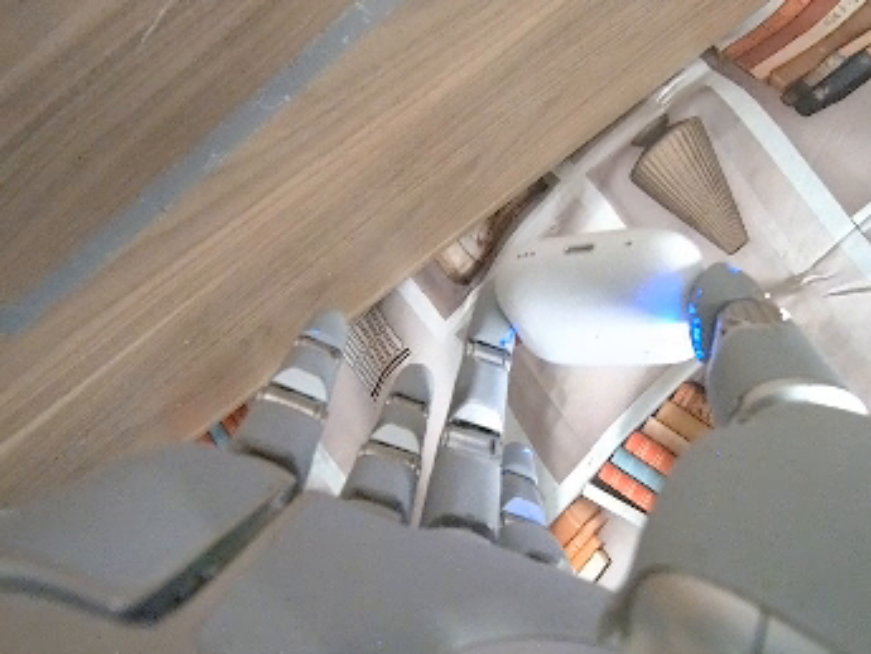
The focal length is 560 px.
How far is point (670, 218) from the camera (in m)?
0.524
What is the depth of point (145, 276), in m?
0.377
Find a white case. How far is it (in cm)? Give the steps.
Location: (599, 296)
Endpoints: (602, 231), (602, 367)
Span in the image = 367 - 231 = 136 px
Real span ≈ 3.5 cm
Depth = focal length × real span / span in the image = 560 × 3.5 / 136 = 14.4 cm
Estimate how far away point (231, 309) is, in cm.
45.6
